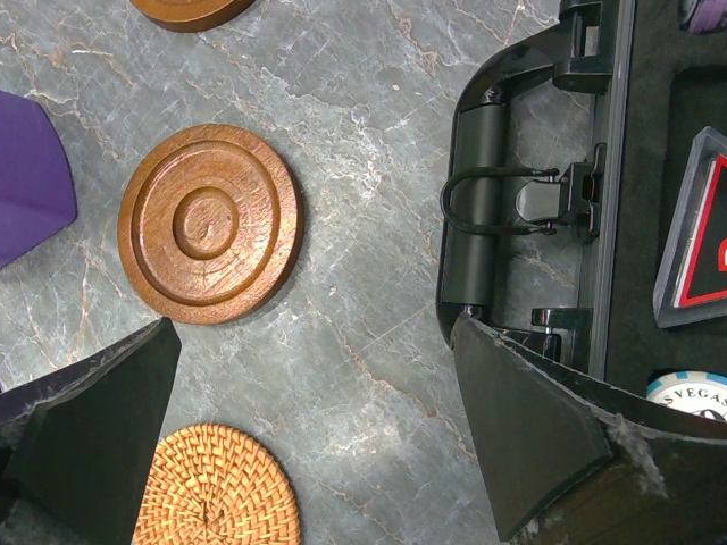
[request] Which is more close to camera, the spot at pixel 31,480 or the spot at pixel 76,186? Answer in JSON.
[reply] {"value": "spot at pixel 31,480"}
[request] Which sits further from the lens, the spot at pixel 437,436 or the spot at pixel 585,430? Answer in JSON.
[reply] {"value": "spot at pixel 437,436"}
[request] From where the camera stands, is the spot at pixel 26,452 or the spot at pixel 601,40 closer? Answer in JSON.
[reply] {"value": "spot at pixel 26,452"}
